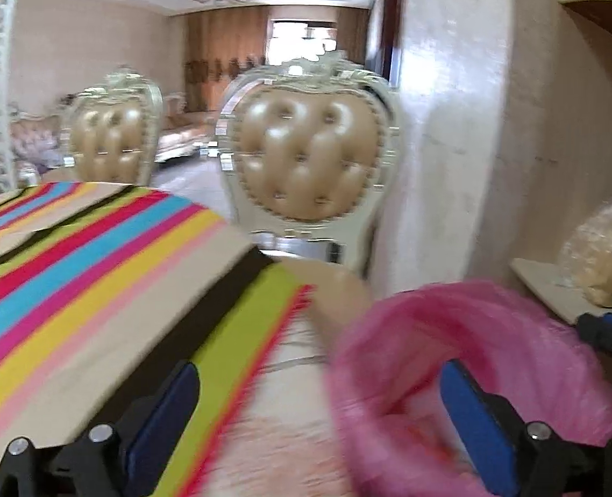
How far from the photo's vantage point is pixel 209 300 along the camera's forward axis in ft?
1.013

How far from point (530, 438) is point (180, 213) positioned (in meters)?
0.538

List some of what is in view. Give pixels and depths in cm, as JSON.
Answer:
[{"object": "striped tablecloth", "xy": [53, 299], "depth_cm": 28.6}]

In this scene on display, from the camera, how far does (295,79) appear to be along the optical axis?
0.891 meters

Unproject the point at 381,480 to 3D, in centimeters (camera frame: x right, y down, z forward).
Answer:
(4.0, 12.5, 14.5)

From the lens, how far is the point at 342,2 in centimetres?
376.4

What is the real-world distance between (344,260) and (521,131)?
27.77 inches

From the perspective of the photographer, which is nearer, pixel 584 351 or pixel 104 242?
pixel 584 351

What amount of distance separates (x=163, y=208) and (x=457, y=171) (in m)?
0.497

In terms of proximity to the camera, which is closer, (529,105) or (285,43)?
(529,105)

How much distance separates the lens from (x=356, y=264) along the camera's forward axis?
3.232ft

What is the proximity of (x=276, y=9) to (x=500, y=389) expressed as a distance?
5742mm

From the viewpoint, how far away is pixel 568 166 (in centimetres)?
31.5

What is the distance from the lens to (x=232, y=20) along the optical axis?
14.589ft

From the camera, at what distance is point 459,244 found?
0.459m

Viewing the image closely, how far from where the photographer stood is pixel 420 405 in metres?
0.223

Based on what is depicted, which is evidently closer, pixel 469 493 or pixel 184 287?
pixel 469 493

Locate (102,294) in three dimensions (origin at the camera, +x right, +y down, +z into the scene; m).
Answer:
(-0.217, 0.044, 0.303)
